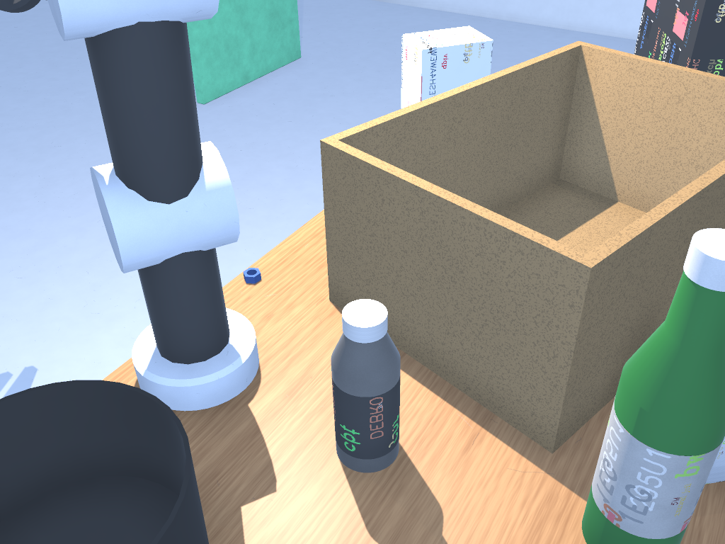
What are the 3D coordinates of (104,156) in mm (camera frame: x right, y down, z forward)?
(-944, -423, 2536)

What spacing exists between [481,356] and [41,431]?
32.0 cm

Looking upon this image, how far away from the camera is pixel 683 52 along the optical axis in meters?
0.799

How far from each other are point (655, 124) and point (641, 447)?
0.474 meters

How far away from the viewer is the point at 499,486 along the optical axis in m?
0.497

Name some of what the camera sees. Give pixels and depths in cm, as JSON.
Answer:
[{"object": "nut", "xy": [252, 275], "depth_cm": 70.2}]

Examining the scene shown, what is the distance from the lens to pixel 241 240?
80.68 inches

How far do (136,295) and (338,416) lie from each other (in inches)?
57.68

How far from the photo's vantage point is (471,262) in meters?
0.502

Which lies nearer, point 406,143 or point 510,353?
point 510,353

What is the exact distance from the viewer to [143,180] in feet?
1.492

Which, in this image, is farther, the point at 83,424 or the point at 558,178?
the point at 558,178

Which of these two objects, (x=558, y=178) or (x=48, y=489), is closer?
(x=48, y=489)

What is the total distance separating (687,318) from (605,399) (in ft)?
0.738

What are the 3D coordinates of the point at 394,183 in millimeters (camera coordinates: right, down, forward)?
(24, -68, 532)

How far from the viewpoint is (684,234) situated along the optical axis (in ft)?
1.691

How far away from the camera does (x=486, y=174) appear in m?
0.755

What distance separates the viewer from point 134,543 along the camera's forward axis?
46.1cm
